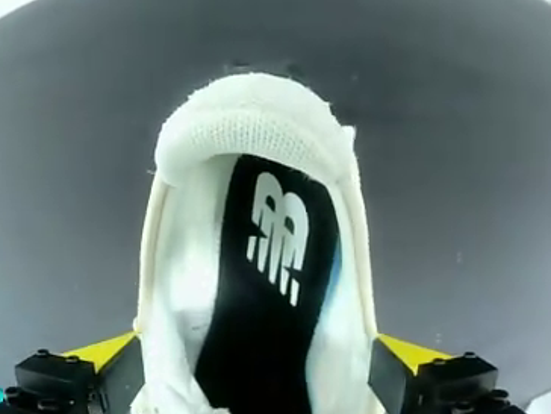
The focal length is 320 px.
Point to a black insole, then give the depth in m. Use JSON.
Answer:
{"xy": [265, 304], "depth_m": 0.142}

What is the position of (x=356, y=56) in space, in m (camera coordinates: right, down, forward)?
(0.047, -0.087, 0.167)

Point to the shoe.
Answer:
(182, 304)

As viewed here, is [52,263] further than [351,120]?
Yes

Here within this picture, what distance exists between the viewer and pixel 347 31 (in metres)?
0.163

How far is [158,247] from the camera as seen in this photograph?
0.112 m

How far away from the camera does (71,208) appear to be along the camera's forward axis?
7.54 inches

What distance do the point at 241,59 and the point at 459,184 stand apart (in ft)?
0.506

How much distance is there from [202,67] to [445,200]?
0.170m

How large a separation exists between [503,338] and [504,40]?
239mm

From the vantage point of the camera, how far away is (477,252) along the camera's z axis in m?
0.193

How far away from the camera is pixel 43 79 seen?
0.559 feet

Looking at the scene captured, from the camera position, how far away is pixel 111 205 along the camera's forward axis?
0.625ft

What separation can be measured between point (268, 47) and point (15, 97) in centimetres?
19.2

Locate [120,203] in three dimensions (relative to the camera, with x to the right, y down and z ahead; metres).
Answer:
(-0.100, -0.003, 0.190)

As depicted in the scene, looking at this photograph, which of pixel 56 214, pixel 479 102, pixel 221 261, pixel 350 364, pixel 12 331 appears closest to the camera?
pixel 350 364

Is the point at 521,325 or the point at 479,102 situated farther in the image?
the point at 521,325

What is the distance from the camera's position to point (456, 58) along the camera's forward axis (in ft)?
0.537

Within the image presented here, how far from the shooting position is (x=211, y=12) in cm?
16.2
